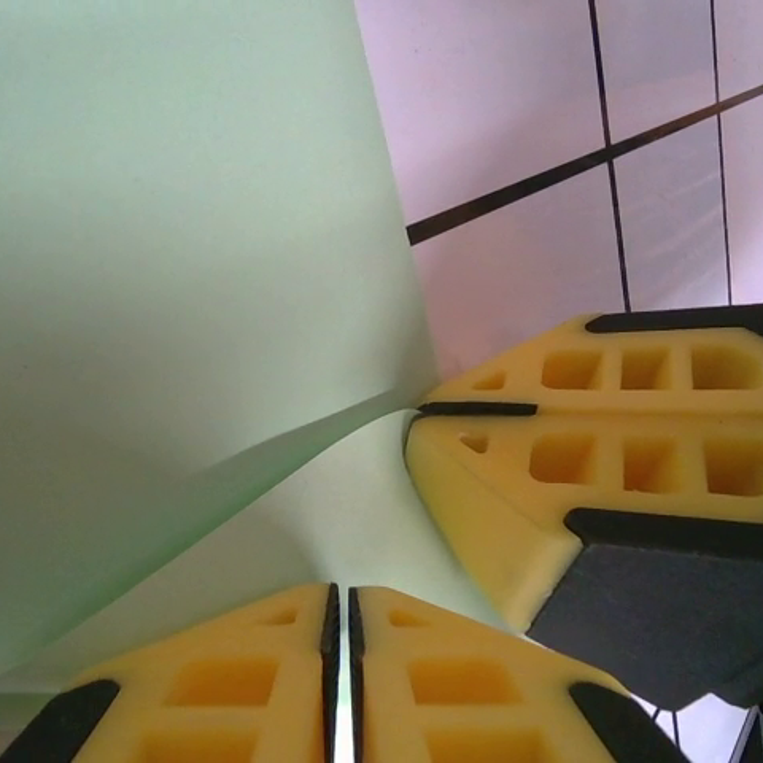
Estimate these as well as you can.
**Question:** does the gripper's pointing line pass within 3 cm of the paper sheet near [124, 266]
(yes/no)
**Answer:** No

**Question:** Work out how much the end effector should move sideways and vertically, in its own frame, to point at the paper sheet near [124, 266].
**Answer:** 3.0 cm to the left, then 4.9 cm up

